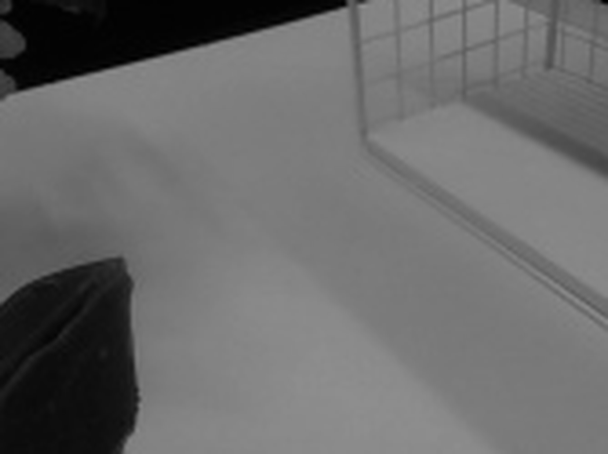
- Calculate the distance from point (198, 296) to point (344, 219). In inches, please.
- 3.7 in
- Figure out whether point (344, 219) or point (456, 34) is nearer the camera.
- point (344, 219)
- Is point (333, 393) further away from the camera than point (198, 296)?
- no
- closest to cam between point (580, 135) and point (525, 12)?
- point (580, 135)
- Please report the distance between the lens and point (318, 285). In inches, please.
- 15.1 in
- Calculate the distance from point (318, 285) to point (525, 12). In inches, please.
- 12.9 in
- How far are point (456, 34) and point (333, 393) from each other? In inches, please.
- 16.0 in
